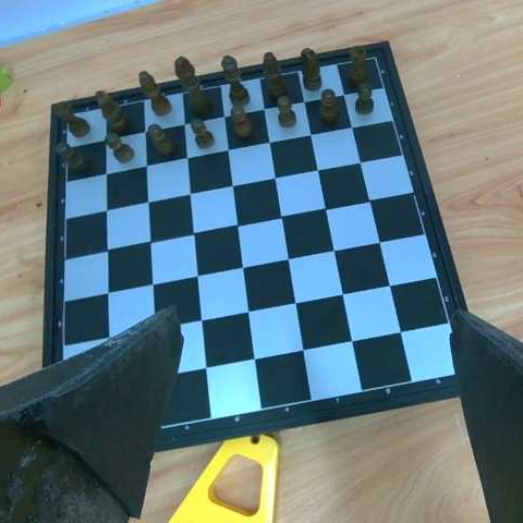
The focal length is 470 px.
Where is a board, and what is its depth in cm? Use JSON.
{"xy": [268, 231], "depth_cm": 37.2}
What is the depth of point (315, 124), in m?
0.402
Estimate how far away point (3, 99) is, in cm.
46.2
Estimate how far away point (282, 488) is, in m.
0.327
